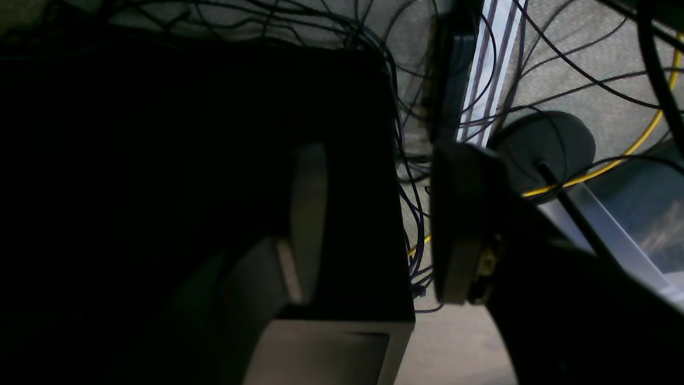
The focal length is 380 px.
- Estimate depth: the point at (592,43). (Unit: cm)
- 55.8 centimetres.
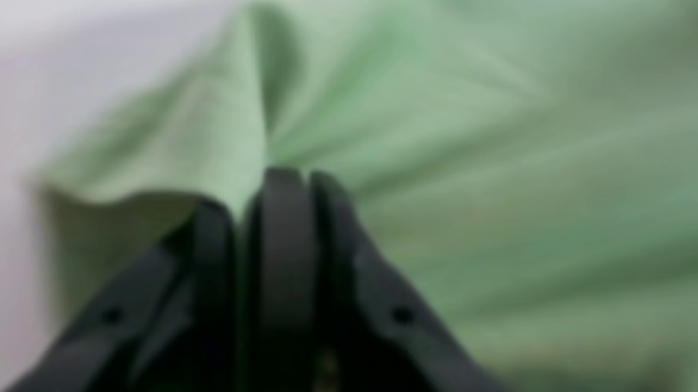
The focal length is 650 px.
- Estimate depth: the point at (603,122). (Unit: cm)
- 16.4 centimetres.
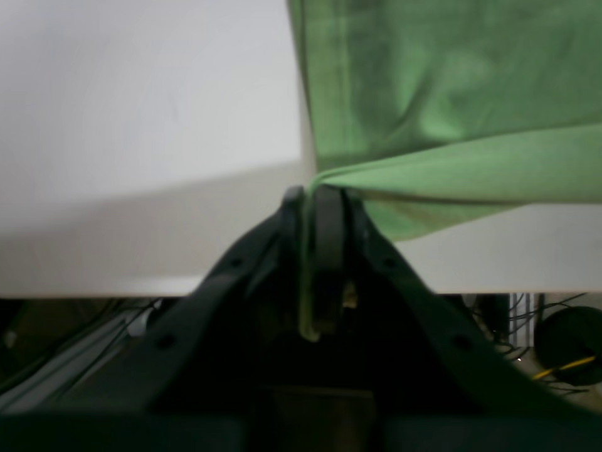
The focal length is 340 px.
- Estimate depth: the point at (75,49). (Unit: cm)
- 20.0 centimetres.
